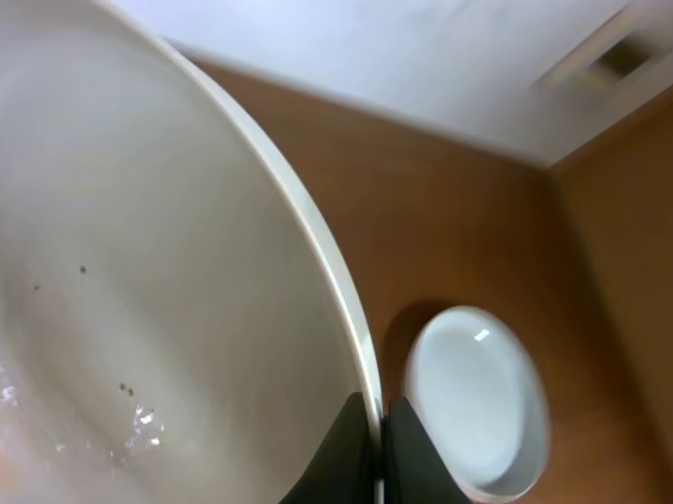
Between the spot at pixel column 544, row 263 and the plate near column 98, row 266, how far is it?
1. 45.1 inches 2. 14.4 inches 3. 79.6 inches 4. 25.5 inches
4. 25.5 inches
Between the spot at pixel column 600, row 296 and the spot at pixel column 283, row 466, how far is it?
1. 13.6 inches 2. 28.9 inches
2. 28.9 inches
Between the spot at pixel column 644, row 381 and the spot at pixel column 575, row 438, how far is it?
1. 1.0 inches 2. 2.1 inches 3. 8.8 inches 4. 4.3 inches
3. 8.8 inches
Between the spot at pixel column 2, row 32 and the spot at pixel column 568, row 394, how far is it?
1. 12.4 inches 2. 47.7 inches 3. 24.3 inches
3. 24.3 inches
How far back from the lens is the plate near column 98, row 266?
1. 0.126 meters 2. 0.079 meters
1. 0.126 meters
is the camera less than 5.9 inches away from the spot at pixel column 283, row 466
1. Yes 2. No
1. Yes
